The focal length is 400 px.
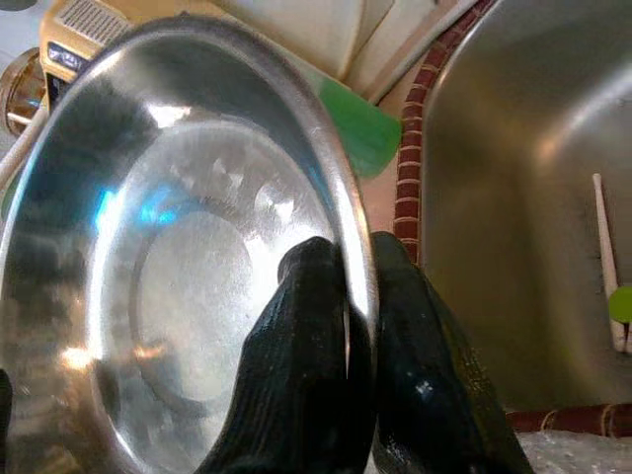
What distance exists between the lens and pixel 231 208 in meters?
0.141

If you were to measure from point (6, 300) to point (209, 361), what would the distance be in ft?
0.317

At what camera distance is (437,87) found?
1.132 ft

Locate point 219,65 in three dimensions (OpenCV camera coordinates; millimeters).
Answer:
(-26, -46, 108)

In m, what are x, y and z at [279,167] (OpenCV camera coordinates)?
(-0.011, -0.021, 0.125)

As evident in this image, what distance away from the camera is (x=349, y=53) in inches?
17.59

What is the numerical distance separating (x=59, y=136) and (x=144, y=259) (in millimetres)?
58

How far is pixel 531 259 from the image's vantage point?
0.305 meters

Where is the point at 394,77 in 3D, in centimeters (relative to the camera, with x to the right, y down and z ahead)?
(8.1, -15.7, 39.7)

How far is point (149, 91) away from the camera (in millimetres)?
141

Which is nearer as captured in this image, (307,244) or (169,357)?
(307,244)

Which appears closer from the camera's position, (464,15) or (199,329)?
(199,329)

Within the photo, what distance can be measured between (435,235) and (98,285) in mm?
208

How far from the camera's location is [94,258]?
180 millimetres

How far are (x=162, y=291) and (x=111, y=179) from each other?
2.16 inches

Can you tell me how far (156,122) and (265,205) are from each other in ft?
0.200

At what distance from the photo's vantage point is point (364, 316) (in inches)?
2.70

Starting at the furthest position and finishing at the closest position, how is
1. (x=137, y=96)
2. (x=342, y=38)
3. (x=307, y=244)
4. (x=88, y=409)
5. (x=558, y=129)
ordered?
(x=342, y=38) > (x=558, y=129) > (x=88, y=409) > (x=137, y=96) > (x=307, y=244)

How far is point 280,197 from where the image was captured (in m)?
0.125

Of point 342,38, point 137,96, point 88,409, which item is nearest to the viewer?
point 137,96

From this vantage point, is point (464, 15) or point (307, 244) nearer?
point (307, 244)

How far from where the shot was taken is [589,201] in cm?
31.8

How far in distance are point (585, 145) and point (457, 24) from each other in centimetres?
15.2
